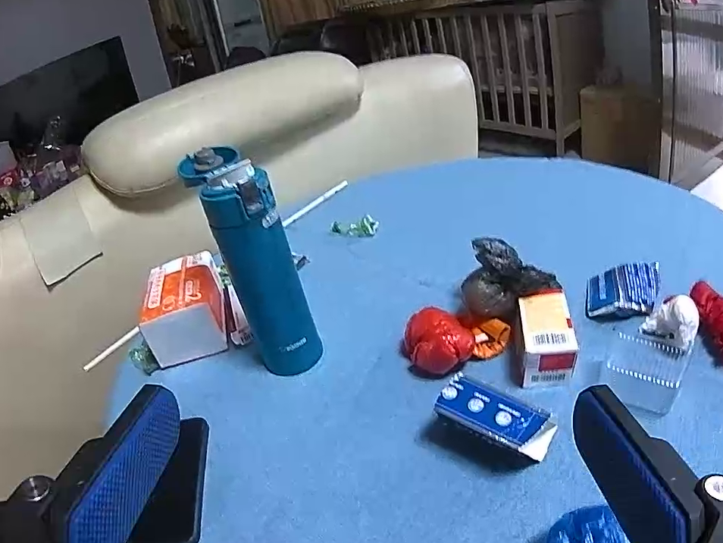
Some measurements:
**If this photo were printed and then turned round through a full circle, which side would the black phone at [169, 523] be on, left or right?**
left

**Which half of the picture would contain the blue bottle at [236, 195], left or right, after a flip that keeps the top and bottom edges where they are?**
right

